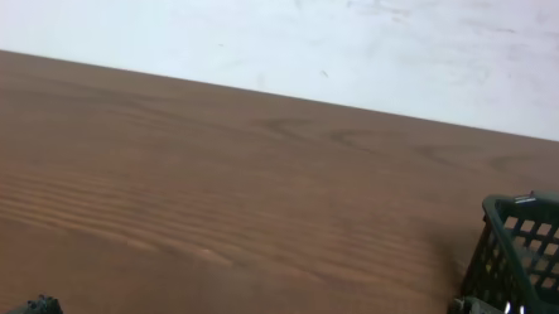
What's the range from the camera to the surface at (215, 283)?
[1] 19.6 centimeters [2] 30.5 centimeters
[2]
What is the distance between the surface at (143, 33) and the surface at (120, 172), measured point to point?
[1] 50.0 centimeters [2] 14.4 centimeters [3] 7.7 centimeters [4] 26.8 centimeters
[4]
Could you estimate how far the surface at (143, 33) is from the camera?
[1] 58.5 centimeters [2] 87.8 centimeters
[1]
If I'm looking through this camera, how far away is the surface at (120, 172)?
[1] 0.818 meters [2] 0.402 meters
[2]
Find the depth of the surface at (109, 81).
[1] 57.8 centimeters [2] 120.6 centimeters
[1]
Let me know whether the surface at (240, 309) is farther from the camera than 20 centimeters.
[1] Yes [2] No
[1]
